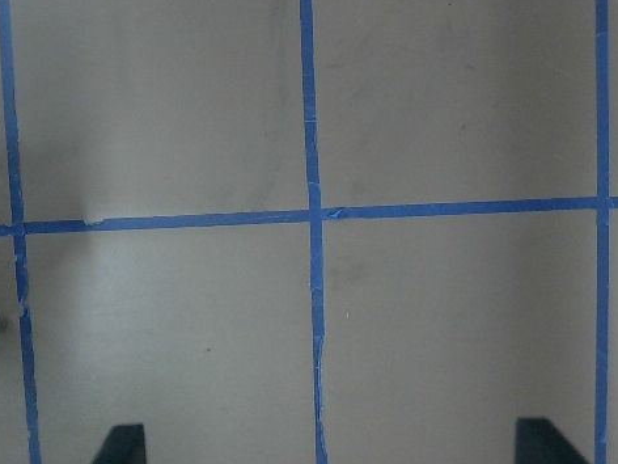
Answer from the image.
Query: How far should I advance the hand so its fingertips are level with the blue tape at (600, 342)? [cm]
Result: approximately 34.6 cm
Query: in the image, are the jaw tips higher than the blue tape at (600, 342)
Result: no
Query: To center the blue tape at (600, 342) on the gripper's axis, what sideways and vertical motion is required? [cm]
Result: right by 25.3 cm and down by 8.4 cm
